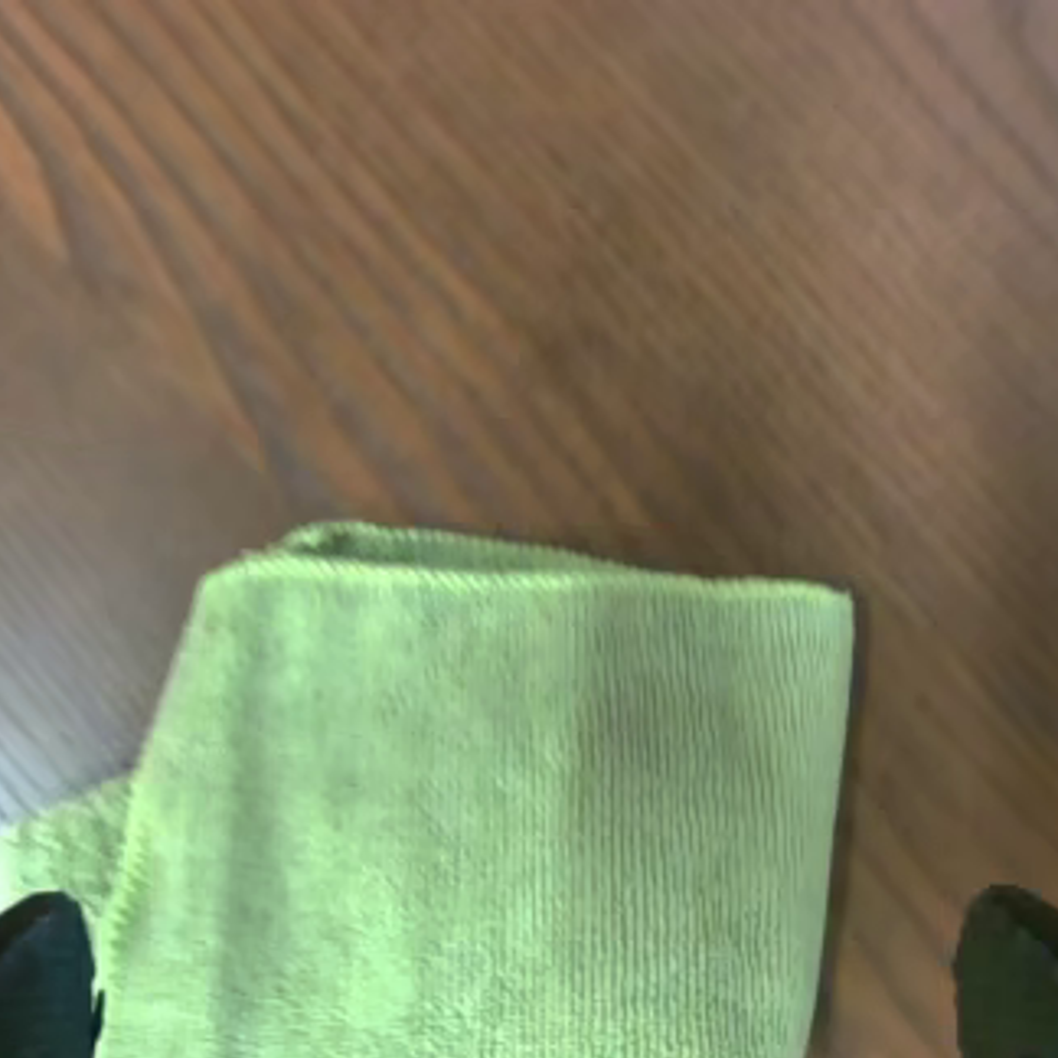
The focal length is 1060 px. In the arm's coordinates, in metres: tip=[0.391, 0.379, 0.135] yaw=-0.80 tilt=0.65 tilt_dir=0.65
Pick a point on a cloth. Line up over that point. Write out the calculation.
Cloth: at (442, 870)
Spot straight below the gripper: (452, 881)
Error right in the picture ≈ -0.002 m
Error up in the picture ≈ 0.002 m
Picture right, in the arm's axes = (cos(yaw), sin(yaw)) = (cos(-0.80), sin(-0.80)) = (0.697, -0.717)
Picture up, in the arm's axes = (-sin(yaw), cos(yaw)) = (0.717, 0.697)
Move = error right × picture right + error up × picture up = -0.002 × (0.697, -0.717) + 0.002 × (0.717, 0.697) = (0.000, 0.003) m
New position = tip + move = (0.391, 0.379) + (0.000, 0.003) = (0.391, 0.382) m
Length of the move = √(0.000² + 0.003²) = 0.003 m
Lined up before the move (within 0.02 m)? 0.003 < 0.02, so yes
